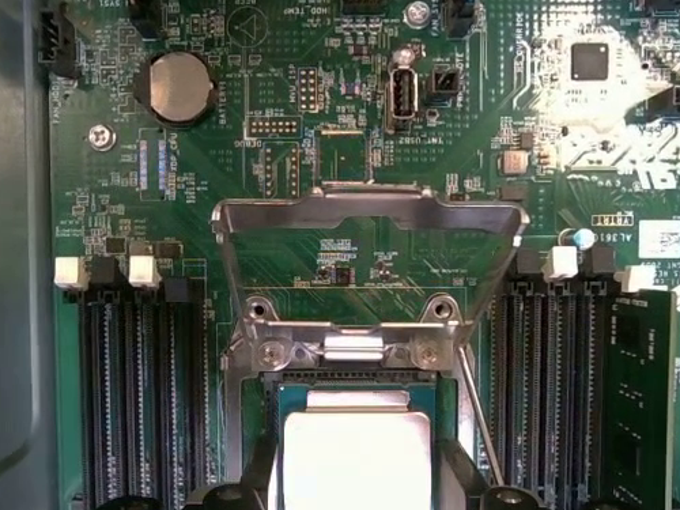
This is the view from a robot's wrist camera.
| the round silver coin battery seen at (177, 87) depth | 158 mm |
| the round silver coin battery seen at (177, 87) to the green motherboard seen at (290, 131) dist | 35 mm |
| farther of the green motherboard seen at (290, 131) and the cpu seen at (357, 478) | the green motherboard |
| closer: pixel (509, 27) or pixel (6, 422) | pixel (6, 422) |
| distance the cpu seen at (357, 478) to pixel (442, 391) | 38 mm |
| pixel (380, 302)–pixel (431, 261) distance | 20 mm |
